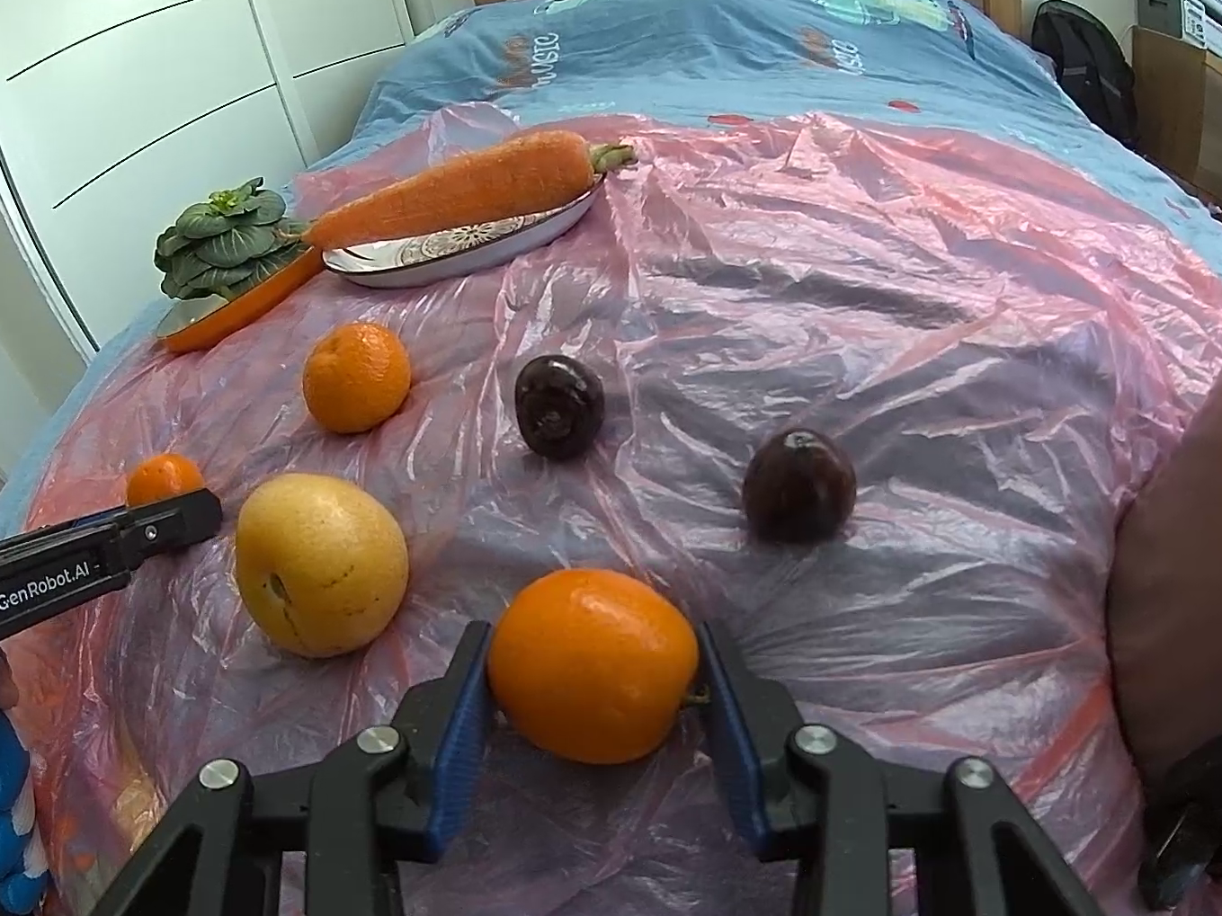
How far from the camera would you say the yellow fruit at [319, 551] is? Report lengths in cm. Round it. Leave out the unit. Answer: 12
how far is it the tangerine at [589, 656] to the yellow fruit at [319, 551]
Report lengths in cm. Round it. Leave out the unit. Answer: 7
how wide the tangerine at [589, 656] is? Report lengths in cm. Round it. Leave out the unit. Answer: 4
Estimate the camera's range to the tangerine at [589, 656]. Report lengths in cm. Round it. Leave out the unit. Answer: 9
